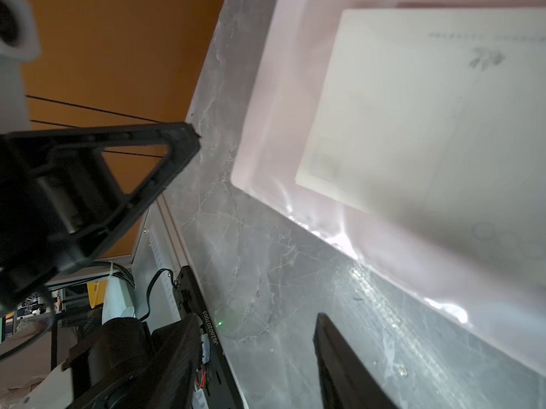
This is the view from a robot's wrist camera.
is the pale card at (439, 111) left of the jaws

nope

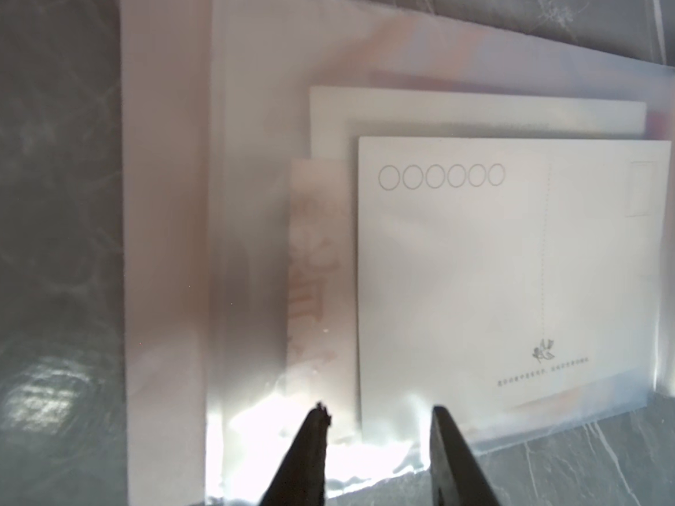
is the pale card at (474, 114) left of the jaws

nope

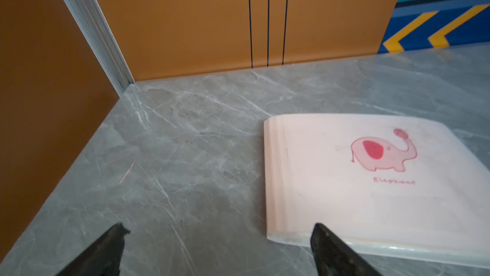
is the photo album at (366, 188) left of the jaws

nope

